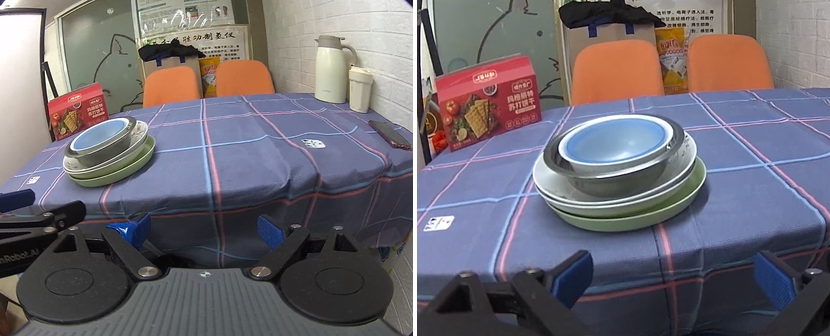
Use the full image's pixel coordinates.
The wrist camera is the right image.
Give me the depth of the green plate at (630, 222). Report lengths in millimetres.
255 millimetres
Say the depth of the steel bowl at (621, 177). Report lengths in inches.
9.8 inches
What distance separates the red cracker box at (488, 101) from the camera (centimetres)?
57.6 centimetres
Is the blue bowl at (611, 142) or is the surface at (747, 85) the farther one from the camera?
the surface at (747, 85)
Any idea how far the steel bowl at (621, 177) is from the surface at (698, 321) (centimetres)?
15.0 centimetres
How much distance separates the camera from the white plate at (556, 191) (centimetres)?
27.3 centimetres
